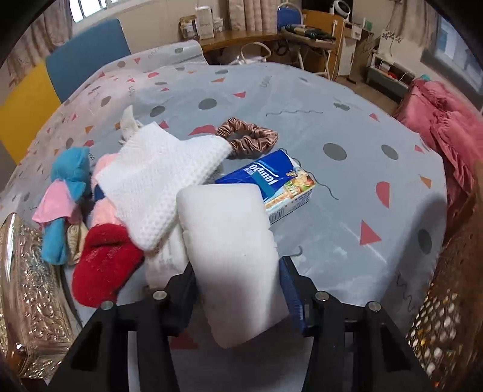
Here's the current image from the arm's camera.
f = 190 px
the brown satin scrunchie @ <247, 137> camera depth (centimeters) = 18.5
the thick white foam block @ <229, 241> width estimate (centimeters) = 5.3
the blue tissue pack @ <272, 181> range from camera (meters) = 0.151
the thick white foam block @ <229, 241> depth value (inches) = 4.2
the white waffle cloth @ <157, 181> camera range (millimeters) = 134
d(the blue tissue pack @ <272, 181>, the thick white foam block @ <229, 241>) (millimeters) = 69
